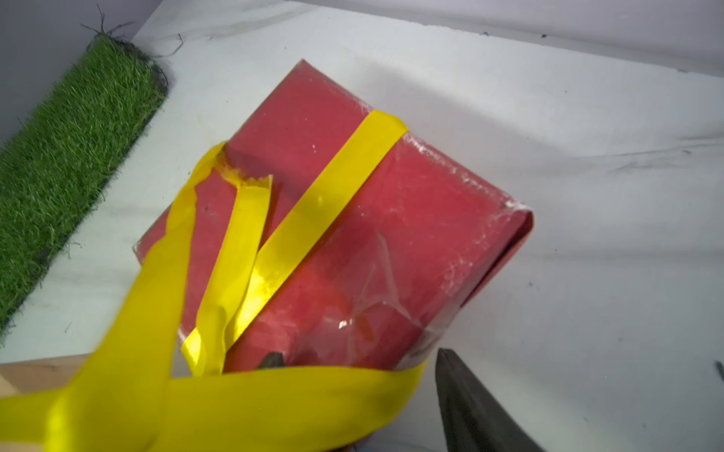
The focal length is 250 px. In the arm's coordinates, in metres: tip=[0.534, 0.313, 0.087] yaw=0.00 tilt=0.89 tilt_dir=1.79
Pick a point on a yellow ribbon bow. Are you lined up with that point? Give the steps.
Yellow ribbon bow: pixel (272, 424)
Where the gripper would land if lowered vertically: (359, 365)
Gap right in the image ≈ -0.021 m
Gap up in the image ≈ -0.013 m
Image right, in the arm's axes = (cos(yaw), sin(yaw)) = (cos(0.00), sin(0.00)) = (1.000, 0.000)
Image up, in the arm's axes = (-sin(yaw), cos(yaw)) = (0.000, 1.000)
Move = gap right × image right + gap up × image up = -0.021 × (1.000, 0.000) + (-0.013) × (0.000, 1.000) = (-0.021, -0.013) m
Goal = tip + move = (0.534, 0.313) + (-0.021, -0.013) = (0.513, 0.300) m
Length of the move = √((-0.021)² + (-0.013)²) = 0.025 m
Lined up (within 0.02 m)? 0.025 ≥ 0.02, so no
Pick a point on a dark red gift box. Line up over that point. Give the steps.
Dark red gift box: pixel (428, 229)
Where the gripper would land if lowered vertically: (359, 365)
Gap right in the image ≈ 0.029 m
Gap up in the image ≈ 0.043 m
Image right, in the arm's axes = (cos(yaw), sin(yaw)) = (cos(0.00), sin(0.00)) = (1.000, 0.000)
Image up, in the arm's axes = (-sin(yaw), cos(yaw)) = (0.000, 1.000)
Move = gap right × image right + gap up × image up = 0.029 × (1.000, 0.000) + 0.043 × (0.000, 1.000) = (0.029, 0.043) m
Goal = tip + move = (0.534, 0.313) + (0.029, 0.043) = (0.563, 0.356) m
Length of the move = √(0.029² + 0.043²) = 0.052 m
Already lined up (within 0.02 m)? 0.052 ≥ 0.02, so no
